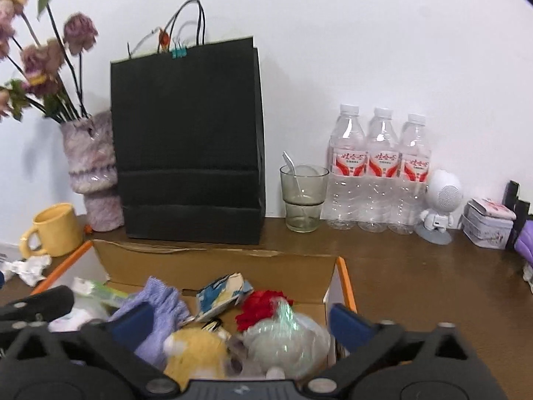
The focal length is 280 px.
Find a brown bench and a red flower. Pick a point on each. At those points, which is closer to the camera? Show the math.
Brown bench: at (408, 269), depth ≈ 37.6 cm
Red flower: at (261, 306), depth ≈ 26.3 cm
Comparison: 26.3 < 37.6
Closer: red flower
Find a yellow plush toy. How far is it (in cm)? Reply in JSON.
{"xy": [196, 354], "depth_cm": 20.6}
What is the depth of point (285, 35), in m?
0.38
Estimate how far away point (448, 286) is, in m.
0.33
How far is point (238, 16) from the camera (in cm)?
37.4
